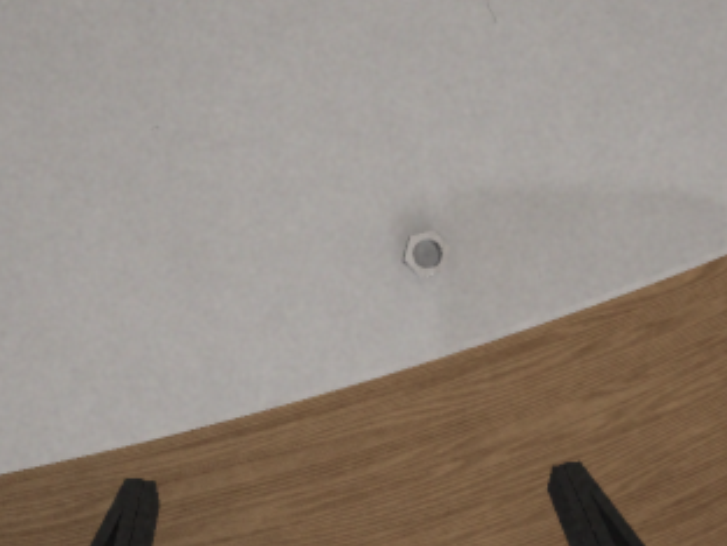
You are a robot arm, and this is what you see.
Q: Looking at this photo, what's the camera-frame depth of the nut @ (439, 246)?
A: 17.4 centimeters
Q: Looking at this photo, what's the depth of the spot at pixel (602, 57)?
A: 18.4 centimeters
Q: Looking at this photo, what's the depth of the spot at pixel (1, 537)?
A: 103.3 centimeters
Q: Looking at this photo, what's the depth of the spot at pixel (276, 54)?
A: 17.8 centimeters
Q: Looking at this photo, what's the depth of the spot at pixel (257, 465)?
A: 107.0 centimeters
